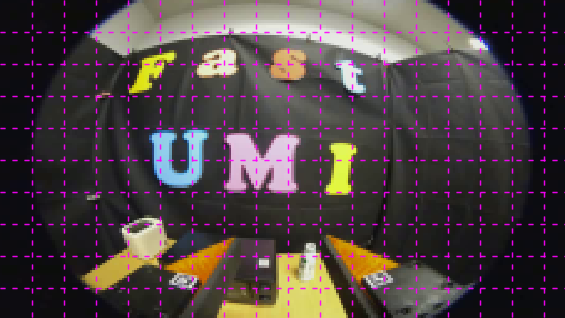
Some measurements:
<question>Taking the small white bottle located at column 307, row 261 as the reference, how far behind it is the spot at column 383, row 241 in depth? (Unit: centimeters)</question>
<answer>43.4 cm</answer>
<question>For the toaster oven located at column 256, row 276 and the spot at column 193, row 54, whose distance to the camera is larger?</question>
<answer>The spot at column 193, row 54</answer>
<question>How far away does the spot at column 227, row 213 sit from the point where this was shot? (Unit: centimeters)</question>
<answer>79.9 cm</answer>
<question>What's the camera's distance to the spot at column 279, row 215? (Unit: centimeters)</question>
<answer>83.8 cm</answer>
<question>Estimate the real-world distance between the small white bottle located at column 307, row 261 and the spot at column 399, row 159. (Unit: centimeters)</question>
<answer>91.0 cm</answer>
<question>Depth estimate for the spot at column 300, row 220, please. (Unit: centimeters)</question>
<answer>85.5 cm</answer>
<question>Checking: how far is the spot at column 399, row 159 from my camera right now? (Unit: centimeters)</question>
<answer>94.1 cm</answer>
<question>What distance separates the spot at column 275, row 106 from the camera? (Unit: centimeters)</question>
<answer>85.3 cm</answer>
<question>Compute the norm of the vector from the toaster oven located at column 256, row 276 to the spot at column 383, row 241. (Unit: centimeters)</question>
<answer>101.9 cm</answer>
